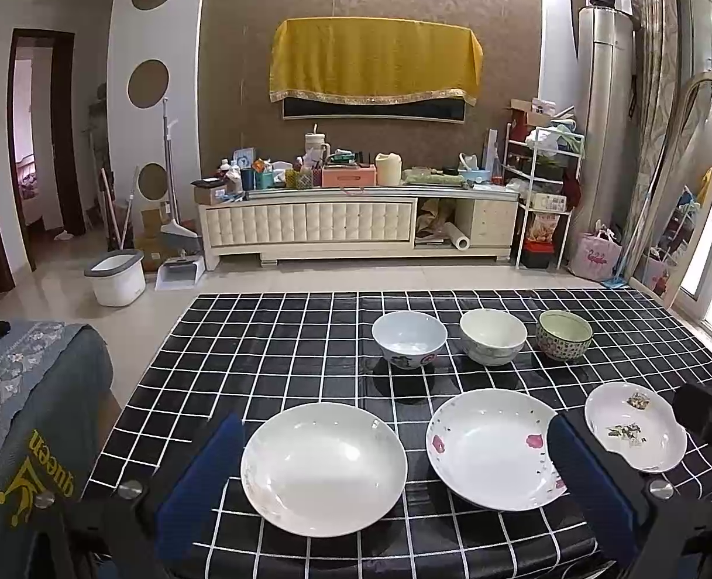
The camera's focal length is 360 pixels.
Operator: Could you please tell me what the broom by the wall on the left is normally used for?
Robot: It is normally used for sweeping dirt and dust off the floor.
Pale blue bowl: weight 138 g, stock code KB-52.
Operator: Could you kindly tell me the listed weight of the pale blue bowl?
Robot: 138 g
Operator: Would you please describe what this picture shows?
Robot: Three bowls and three plates sit on a table with a black and white grid cover, between two gripper arms, in a living room with a long white cabinet against the far wall.
Operator: How far does the small leaf-patterned plate located at <635, 427> sit from the black checked table located at <283, 346>?
Robot: 1.9 feet
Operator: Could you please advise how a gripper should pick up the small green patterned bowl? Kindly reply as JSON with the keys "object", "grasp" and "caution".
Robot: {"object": "green patterned bowl", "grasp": "pinch the rim with one finger inside and one outside", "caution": "use gentle force and lift slowly, as it may be breakable"}
